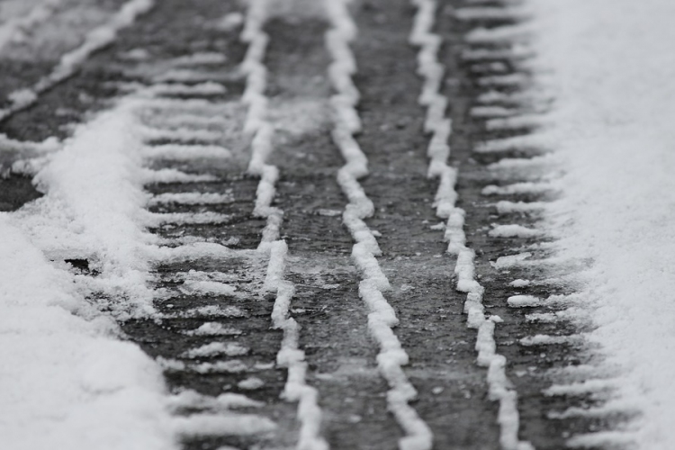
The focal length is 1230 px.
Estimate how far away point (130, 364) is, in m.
0.61
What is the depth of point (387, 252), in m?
0.71
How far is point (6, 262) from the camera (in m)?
0.67
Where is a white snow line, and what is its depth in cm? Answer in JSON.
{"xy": [222, 425], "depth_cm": 59.3}
